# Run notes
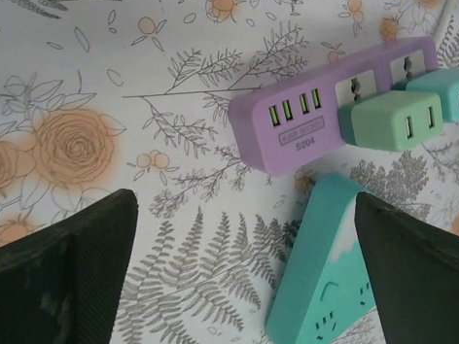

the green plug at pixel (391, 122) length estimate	59 millimeters.
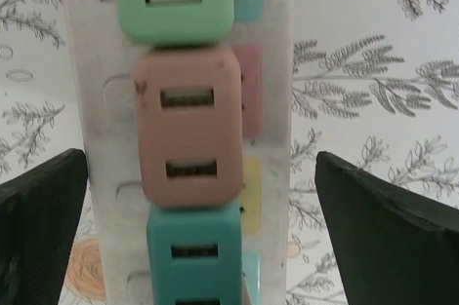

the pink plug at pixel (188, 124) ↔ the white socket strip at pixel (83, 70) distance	55 millimeters.
